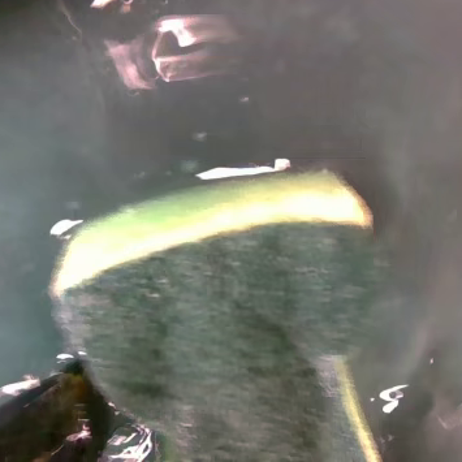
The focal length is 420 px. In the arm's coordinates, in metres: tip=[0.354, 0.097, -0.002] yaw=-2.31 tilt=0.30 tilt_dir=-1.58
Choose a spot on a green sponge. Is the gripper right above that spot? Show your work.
Green sponge: at (214, 284)
Where the gripper would land: (279, 360)
Error right in the picture ~ -0.016 m
Error up in the picture ~ 0.026 m
Picture right, in the arm's axes = (cos(yaw), sin(yaw)) = (cos(-2.31), sin(-2.31)) = (-0.674, -0.739)
Picture up, in the arm's axes = (-sin(yaw), cos(yaw)) = (0.739, -0.674)
Move = error right * picture right + error up * picture up = -0.016 * (-0.674, -0.739) + 0.026 * (0.739, -0.674) = (0.030, -0.006) m
Target = tip + move = (0.354, 0.097) + (0.030, -0.006) = (0.384, 0.091) m
Distance to move = sqrt(0.030**2 + (-0.006)**2) = 0.031 m
Lined up (within 0.02 m)? 0.031 >= 0.02, so no
